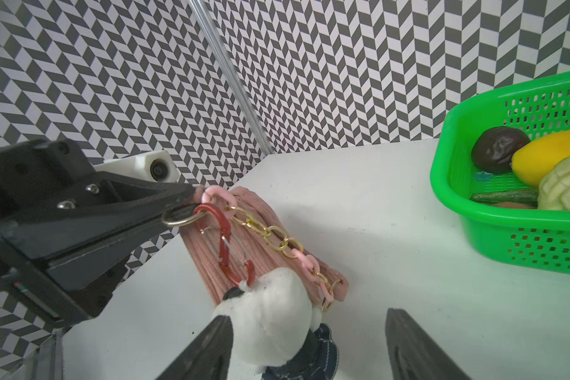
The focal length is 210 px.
Input: The small reddish clasp near (212, 209) is on the left or the right of the end effector? Reply in plain English.
Output: From the hand's current position, the small reddish clasp near (212, 209) is to the left.
Input: The basket near (527, 238) is on the left or the right of the end effector? Reply in plain English.
Output: From the hand's current position, the basket near (527, 238) is to the right.
Input: How far up or down in the gripper frame must the TCP shift to be aligned with the small reddish clasp near (212, 209)? Reply in plain English.
Output: In the eye-in-hand camera, the up/down gap between the gripper's aim and the small reddish clasp near (212, 209) is 2.2 centimetres up.
